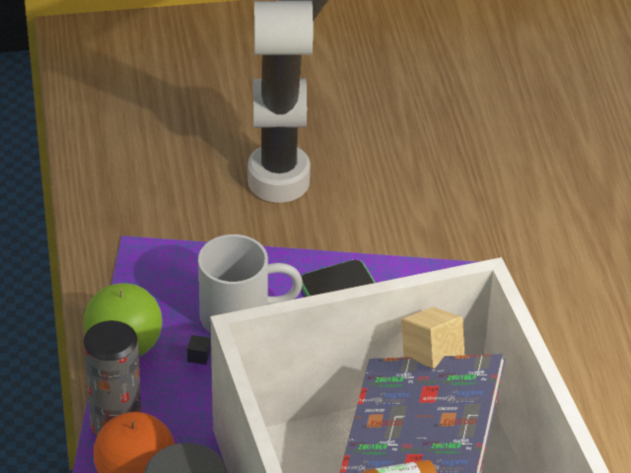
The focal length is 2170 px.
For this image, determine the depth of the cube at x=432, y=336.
2.10 metres

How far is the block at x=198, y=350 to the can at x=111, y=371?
0.17 metres

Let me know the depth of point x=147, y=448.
2.12 metres

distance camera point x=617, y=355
2.31 metres

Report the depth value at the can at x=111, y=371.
2.13 metres

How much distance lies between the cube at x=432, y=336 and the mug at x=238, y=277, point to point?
0.32 metres

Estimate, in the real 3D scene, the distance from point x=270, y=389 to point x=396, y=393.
0.15 metres

